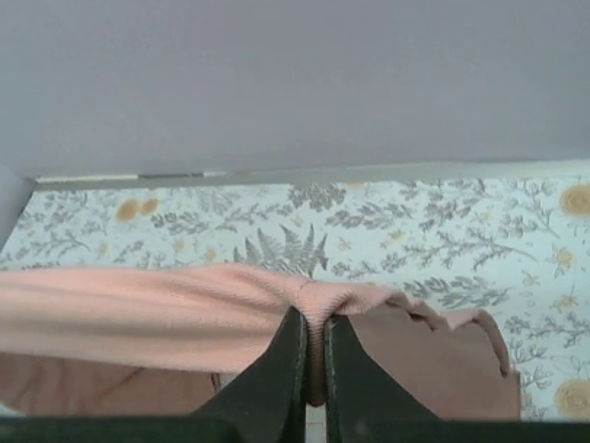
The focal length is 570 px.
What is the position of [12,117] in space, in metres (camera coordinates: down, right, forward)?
(-0.152, -0.414, 0.862)

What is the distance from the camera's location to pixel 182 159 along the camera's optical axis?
2.731 ft

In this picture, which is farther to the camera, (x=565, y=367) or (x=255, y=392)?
(x=565, y=367)

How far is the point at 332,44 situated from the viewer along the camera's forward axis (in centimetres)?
56.9

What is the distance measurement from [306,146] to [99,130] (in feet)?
1.023

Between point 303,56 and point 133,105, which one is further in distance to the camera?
point 133,105

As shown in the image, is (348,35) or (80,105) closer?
(348,35)

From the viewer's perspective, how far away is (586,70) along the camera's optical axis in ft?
1.665

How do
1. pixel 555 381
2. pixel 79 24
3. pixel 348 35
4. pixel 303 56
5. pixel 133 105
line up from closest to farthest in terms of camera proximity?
pixel 555 381, pixel 348 35, pixel 303 56, pixel 79 24, pixel 133 105

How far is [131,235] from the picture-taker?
823mm

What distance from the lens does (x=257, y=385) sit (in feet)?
0.298

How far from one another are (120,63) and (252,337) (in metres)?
0.607

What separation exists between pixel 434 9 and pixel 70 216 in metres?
0.648

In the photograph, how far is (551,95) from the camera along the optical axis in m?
0.543

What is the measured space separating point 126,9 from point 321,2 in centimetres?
21.5

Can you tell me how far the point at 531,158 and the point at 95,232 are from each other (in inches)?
24.11

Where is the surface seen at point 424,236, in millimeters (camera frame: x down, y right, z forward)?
(17, 141, 614)

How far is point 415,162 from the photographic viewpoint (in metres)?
0.684

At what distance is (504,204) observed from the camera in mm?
593

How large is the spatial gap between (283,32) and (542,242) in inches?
12.98

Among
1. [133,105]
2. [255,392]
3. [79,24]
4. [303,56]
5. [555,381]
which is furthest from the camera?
[133,105]

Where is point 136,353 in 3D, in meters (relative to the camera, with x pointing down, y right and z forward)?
(0.038, -0.045, 0.164)

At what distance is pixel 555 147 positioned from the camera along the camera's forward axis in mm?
597
